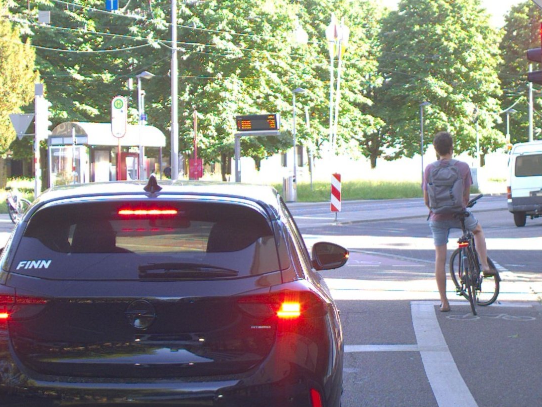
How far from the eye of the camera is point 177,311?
6965mm

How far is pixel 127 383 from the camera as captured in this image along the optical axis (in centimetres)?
690

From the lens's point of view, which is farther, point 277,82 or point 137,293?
point 277,82

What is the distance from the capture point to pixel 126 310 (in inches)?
271

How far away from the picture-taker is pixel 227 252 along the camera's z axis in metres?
7.15

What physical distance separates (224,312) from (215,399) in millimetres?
358

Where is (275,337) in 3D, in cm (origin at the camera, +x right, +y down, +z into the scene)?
(2, 55, 706)

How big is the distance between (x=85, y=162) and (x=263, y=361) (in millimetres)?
52652

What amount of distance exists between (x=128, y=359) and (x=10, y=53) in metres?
56.7

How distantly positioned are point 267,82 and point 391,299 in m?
60.1

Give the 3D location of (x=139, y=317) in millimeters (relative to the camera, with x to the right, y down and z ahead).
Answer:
(-541, 464, 7005)

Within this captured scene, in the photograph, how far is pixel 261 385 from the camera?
22.8 feet

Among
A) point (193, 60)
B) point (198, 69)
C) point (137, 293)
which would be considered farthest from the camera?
point (198, 69)

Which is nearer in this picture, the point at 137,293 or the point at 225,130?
the point at 137,293

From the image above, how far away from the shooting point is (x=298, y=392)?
23.0ft

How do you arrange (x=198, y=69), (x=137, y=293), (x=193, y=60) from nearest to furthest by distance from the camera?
(x=137, y=293)
(x=193, y=60)
(x=198, y=69)

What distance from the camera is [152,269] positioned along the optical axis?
23.1ft

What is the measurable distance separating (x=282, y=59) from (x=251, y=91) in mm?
2523

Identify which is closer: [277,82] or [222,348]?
[222,348]

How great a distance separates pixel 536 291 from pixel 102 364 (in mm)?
14763

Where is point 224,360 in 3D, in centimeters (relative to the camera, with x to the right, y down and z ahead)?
(-19, 63, 693)

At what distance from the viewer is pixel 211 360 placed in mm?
6920

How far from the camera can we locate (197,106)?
7572 cm
